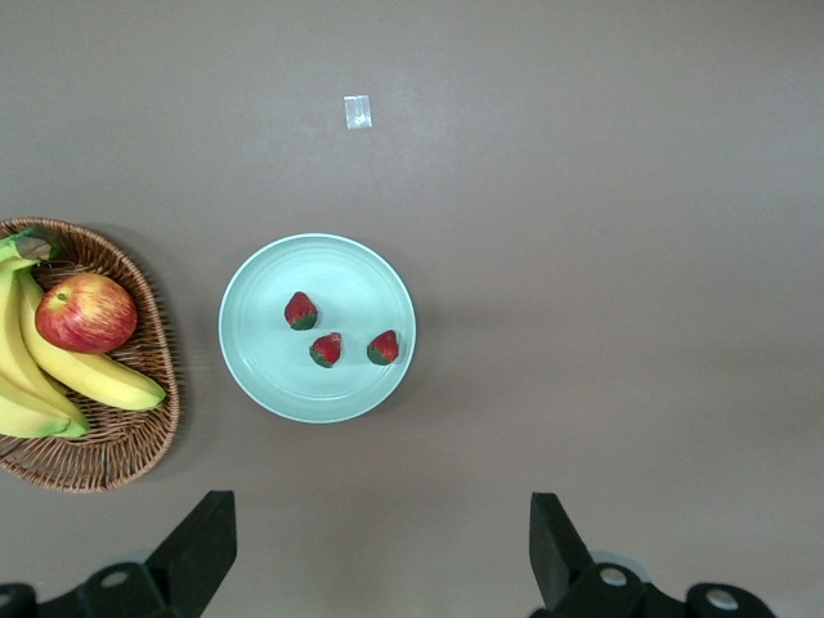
Judging by the image, how wide do you think the red strawberry near 301,312 is, in cm? Round it. Digits only.
3
Can I get the width of the pale mint plate, in cm? Round it. Digits only.
20
